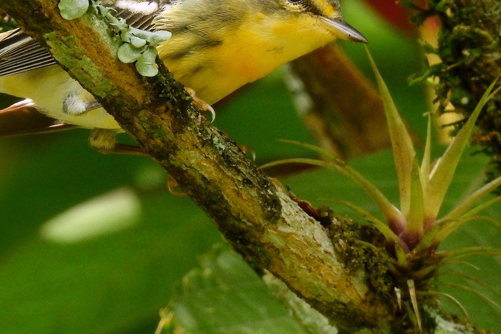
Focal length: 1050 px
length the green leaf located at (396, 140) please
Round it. 3 centimetres
